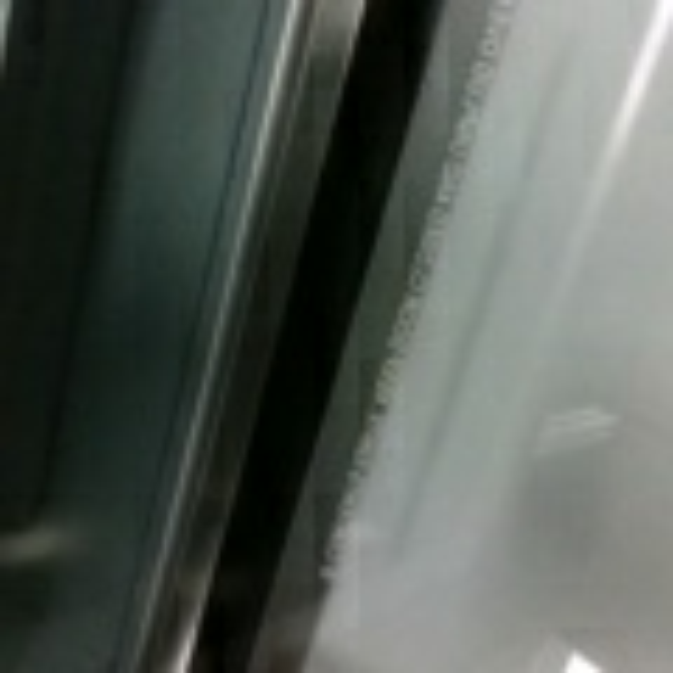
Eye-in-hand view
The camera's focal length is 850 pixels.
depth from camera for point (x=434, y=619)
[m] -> 0.220 m
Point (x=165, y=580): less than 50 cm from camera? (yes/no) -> yes
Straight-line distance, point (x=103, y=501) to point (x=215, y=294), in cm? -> 6.9 cm
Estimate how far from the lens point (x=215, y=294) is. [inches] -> 8.0 in
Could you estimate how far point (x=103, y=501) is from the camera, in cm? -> 22.9 cm
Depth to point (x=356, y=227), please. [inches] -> 7.3 in
